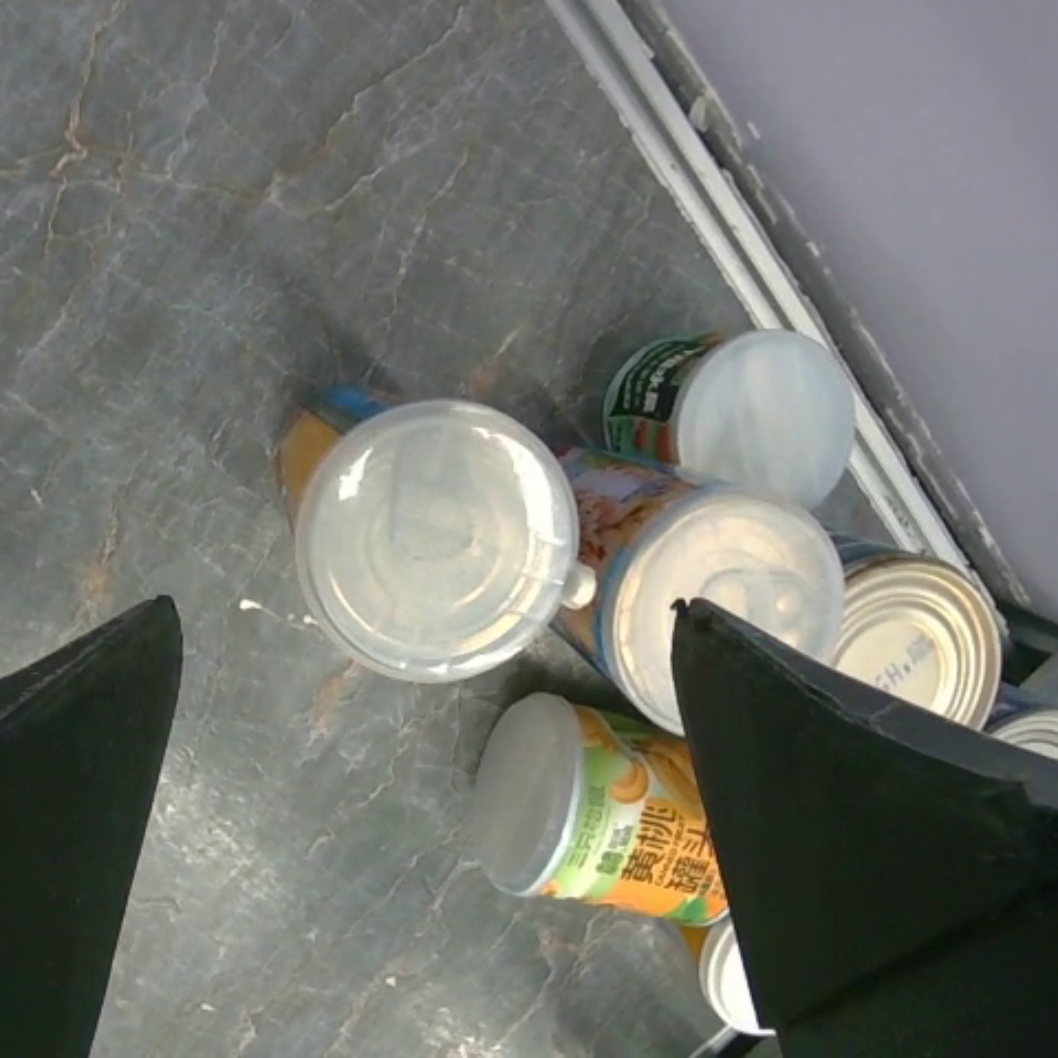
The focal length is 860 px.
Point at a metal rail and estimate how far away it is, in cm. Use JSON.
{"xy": [765, 245], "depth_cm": 40.6}
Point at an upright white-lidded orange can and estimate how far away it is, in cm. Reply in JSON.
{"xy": [435, 536], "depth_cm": 19.8}
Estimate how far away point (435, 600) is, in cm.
19.9
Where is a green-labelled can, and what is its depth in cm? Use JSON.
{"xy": [741, 411], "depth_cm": 28.7}
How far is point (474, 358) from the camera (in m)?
0.334
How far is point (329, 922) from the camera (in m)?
0.368
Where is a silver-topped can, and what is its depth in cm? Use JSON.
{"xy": [918, 640], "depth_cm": 27.3}
